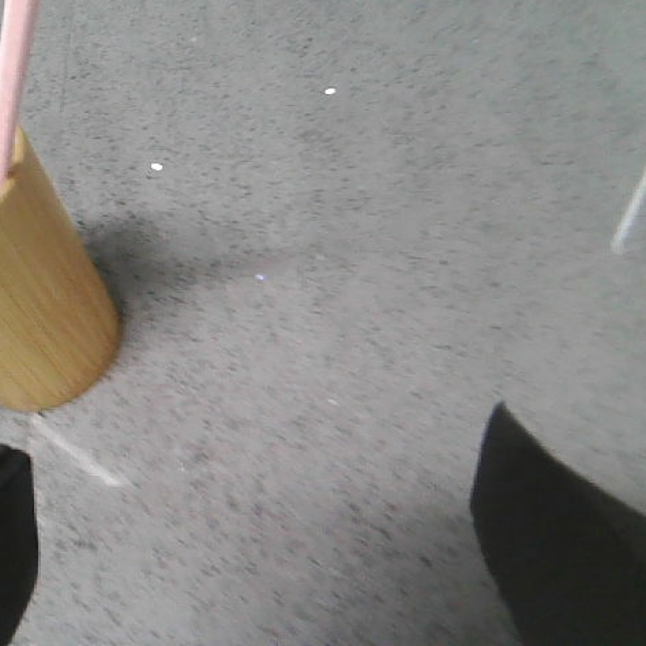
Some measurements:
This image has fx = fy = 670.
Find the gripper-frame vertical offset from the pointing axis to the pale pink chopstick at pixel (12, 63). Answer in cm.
Move the gripper 6.7 centimetres up.
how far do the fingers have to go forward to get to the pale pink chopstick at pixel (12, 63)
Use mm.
105 millimetres along the approach axis.
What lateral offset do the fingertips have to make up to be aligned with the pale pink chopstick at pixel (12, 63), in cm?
6.7 centimetres left, more or less.
